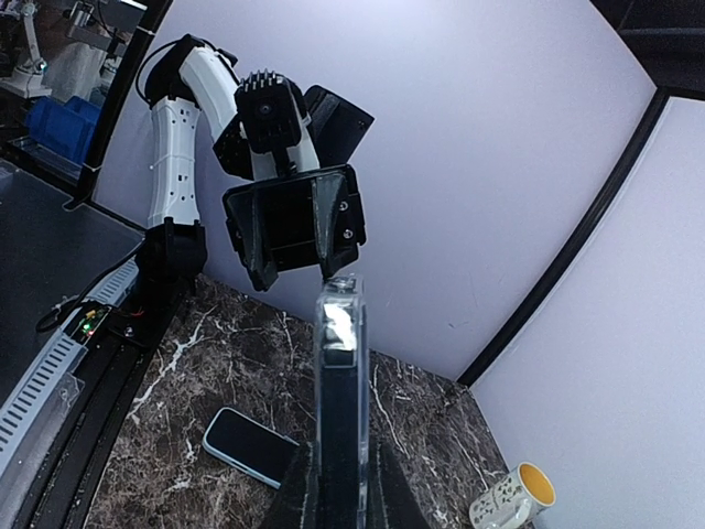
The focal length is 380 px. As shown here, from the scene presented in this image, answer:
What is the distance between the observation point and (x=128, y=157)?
0.635 metres

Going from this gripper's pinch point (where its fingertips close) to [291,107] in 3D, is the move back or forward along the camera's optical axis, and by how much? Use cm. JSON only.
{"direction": "forward", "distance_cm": 12.6}

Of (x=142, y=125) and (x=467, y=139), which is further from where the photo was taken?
(x=467, y=139)

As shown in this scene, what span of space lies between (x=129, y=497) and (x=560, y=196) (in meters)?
0.948

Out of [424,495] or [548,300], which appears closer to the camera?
[424,495]

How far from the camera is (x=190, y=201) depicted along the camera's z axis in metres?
0.491

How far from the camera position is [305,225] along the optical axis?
0.275 m

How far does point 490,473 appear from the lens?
0.619 meters

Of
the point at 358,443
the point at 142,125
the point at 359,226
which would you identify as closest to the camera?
the point at 358,443

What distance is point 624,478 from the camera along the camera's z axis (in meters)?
0.455

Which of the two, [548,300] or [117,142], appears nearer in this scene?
[117,142]

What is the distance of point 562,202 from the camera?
2.536ft

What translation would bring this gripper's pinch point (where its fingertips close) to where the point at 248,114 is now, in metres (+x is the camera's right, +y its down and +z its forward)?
(-0.059, -0.146, 0.125)

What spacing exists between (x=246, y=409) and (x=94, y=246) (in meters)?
0.388

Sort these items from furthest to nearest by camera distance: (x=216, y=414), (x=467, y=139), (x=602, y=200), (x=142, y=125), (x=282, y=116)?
1. (x=602, y=200)
2. (x=467, y=139)
3. (x=142, y=125)
4. (x=216, y=414)
5. (x=282, y=116)

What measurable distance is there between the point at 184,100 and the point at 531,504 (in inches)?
30.35

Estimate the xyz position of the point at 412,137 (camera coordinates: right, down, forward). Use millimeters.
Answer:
(134, -243, 680)

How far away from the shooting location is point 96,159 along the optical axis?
0.606 m

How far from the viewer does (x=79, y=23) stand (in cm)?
56.0

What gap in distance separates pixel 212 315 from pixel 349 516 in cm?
58.6

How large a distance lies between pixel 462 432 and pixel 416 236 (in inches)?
16.59

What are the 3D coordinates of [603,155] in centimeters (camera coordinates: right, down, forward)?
(62.6, -26.3, 73.0)

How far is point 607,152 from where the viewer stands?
0.727 meters

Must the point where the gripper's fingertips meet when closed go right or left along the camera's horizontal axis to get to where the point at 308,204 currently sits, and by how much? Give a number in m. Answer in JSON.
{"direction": "left", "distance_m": 0.024}

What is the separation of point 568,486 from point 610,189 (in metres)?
0.675

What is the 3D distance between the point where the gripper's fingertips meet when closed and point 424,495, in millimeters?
519

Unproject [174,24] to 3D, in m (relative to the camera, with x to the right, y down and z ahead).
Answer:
(-0.301, -0.432, 0.538)
